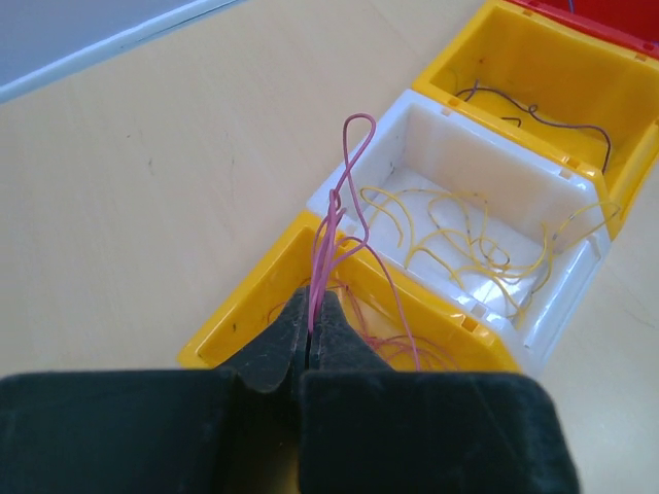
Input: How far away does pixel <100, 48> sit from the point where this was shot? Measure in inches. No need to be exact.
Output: about 18 in
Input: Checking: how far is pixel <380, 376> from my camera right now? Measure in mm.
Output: about 34 mm
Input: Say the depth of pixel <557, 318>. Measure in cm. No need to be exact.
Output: about 26 cm
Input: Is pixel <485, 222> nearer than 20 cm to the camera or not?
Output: no
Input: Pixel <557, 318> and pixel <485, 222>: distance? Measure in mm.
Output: about 94 mm
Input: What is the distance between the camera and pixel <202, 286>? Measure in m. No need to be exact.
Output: about 0.32 m
